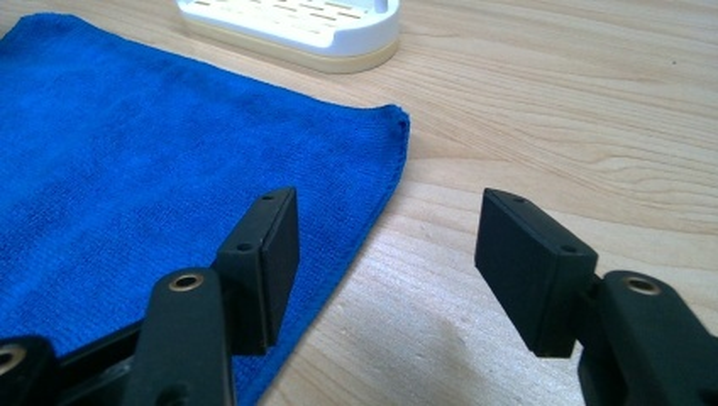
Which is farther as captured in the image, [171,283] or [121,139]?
[121,139]

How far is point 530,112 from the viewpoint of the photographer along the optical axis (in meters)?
0.187

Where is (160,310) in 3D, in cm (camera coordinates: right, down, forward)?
(-3.4, 1.8, 6.3)

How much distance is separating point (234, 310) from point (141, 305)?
3.05 inches

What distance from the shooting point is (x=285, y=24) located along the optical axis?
0.231 meters

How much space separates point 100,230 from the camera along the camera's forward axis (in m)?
0.153

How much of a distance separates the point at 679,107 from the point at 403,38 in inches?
6.06

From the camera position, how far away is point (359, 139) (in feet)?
0.574

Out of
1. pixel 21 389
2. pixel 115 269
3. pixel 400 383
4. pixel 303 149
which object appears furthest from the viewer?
pixel 303 149

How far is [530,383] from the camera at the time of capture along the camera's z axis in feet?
0.370

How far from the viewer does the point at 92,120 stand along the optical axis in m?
0.202

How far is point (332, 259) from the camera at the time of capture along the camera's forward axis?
141 millimetres

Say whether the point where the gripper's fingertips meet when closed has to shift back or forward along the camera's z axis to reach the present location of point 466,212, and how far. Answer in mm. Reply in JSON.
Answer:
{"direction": "forward", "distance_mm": 40}

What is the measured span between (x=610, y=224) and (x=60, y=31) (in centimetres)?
35.2

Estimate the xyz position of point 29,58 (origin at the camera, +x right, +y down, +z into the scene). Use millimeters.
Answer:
(-220, -98, 245)

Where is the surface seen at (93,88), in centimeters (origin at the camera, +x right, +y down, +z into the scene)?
(-15.9, -7.0, 22.0)

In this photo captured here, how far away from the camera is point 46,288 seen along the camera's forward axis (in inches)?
5.36

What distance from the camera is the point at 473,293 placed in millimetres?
131

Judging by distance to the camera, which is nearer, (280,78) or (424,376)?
(424,376)

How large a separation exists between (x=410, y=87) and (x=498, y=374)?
0.150 metres

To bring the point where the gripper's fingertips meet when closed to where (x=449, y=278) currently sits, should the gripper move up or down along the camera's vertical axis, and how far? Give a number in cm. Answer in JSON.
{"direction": "down", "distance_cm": 1.9}

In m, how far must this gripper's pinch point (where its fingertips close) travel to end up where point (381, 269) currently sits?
0.032

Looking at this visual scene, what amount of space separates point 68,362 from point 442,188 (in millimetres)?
135

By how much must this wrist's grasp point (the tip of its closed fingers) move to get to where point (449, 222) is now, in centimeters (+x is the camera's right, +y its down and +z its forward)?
(2.8, -0.1, 3.7)

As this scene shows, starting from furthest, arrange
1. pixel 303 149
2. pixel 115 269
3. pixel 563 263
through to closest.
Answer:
pixel 303 149 → pixel 115 269 → pixel 563 263

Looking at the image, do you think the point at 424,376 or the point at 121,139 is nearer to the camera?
the point at 424,376

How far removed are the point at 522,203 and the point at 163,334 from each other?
8.4 cm
